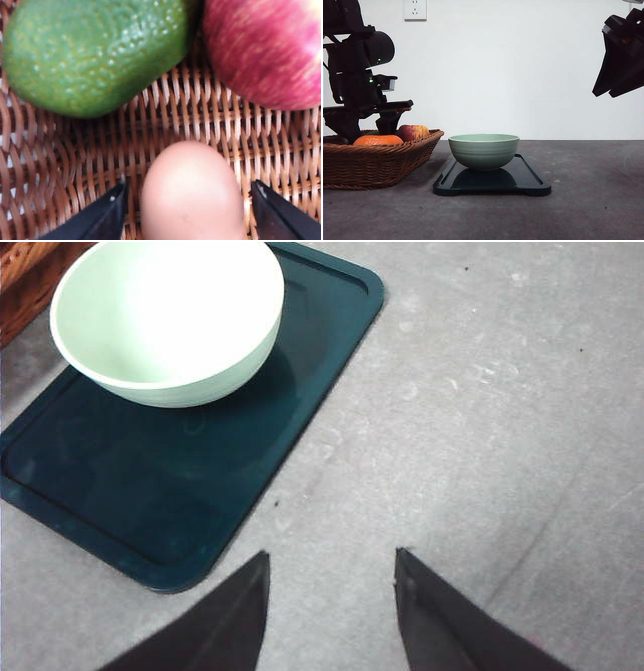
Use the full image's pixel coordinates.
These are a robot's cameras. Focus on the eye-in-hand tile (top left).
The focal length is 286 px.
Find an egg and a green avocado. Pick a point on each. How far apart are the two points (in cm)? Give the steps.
Egg: at (192, 212), depth: about 10.8 cm
Green avocado: at (97, 36), depth: about 9.1 cm
Offset across the image: about 6.9 cm
Depth offset = 10.8 - 9.1 = 1.7 cm
Total distance = sqrt(offset across the image^2 + depth offset^2) = sqrt(6.9^2 + 1.7^2) = 7.1 cm
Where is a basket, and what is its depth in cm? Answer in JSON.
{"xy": [286, 140], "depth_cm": 15.0}
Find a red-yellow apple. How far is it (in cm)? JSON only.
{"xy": [298, 33], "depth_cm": 8.1}
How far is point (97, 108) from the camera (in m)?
0.109
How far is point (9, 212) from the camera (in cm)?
10.8
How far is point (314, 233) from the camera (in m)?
0.083
